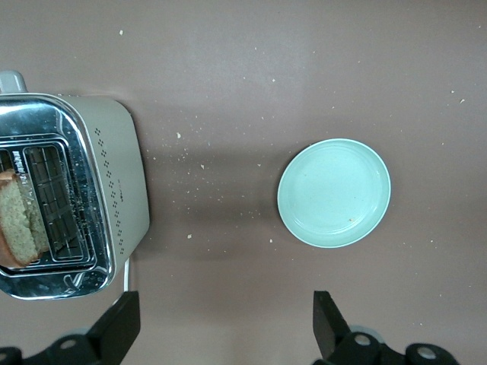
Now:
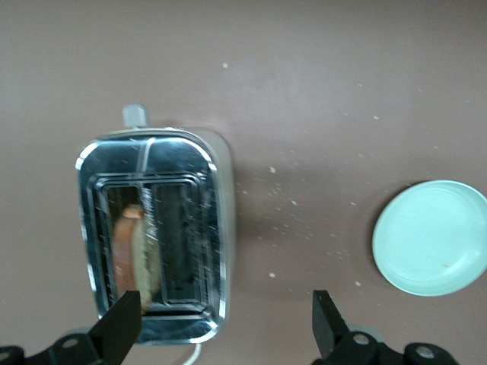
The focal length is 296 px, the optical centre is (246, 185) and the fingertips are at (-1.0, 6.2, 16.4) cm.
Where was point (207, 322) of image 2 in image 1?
[97, 275]
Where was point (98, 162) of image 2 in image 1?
out of view
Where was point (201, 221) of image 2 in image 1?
[74, 180]
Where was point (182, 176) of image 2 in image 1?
[51, 138]
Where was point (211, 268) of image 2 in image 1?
[90, 225]
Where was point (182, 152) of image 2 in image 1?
[44, 114]
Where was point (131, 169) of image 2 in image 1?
out of view
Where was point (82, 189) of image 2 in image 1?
out of view
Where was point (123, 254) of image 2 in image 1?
out of view
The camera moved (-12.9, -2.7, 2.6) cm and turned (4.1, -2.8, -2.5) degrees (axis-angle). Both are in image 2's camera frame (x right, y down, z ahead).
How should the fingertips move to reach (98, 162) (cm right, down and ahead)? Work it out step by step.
Same point in image 1: out of view, so can't triangulate
Depth by eye ≈ 29.7 cm
Right of the camera = (x - centre x) · depth / focal length = (98 - 246) · 29.7 / 296 = -14.8 cm
Down from the camera = (y - centre y) · depth / focal length = (162 - 185) · 29.7 / 296 = -2.3 cm
Offset = (right, down, depth) - fingertips = (-14.8, -2.3, 29.7) - (-1.0, 6.2, 16.4) = (-13.8, -8.5, 13.3) cm
Between the fingers? no
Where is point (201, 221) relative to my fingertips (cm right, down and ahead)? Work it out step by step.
Same point in image 1: (74, 180)
Lens distortion: small
Corrected for the turn = (74, 180) rotated by (-4.1, 2.8, 2.5) degrees = (93, 194)
Disparity in x = 93 - 201 = -108 px
Pixels from centre = 93 - 246 = -153 px
Depth = (focal length · move right - pixels from centre · move ahead) / disparity = (296 · (-12.9) - (-153) · 2.6) / (-108) = (-3818.4 - (-397.8)) / (-108) = -3420.6 / (-108) = 31.7 cm
Right of the camera = (x - centre x) · depth / focal length = (201 - 246) · 31.7 / 296 = -4.8 cm
Down from the camera = (y - centre y) · depth / focal length = (221 - 185) · 31.7 / 296 = 3.9 cm
Offset = (right, down, depth) - fingertips = (-4.8, 3.9, 31.7) - (-1.0, 6.2, 16.4) = (-3.8, -2.3, 15.3) cm
Between the fingers? no
